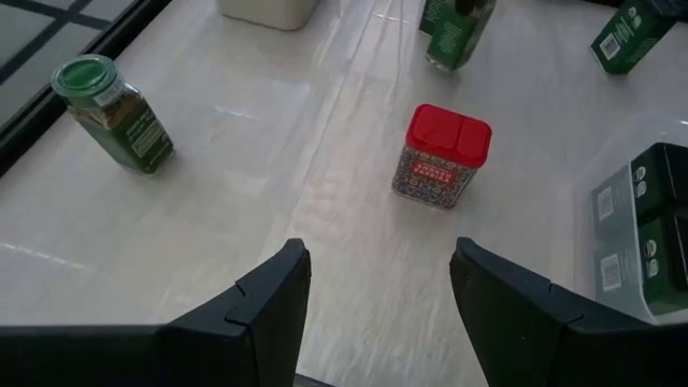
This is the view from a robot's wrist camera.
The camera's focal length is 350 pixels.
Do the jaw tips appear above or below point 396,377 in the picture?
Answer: above
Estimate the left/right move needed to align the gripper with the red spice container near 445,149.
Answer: right by 6.7 cm
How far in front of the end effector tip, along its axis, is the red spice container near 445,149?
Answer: 17.6 cm
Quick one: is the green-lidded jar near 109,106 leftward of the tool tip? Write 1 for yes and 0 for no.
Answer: 1
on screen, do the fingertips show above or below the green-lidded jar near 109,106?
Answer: below
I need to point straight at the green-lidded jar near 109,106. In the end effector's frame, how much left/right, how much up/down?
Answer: left by 20.3 cm and up by 2.9 cm
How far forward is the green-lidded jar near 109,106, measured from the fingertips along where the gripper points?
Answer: 18.9 cm
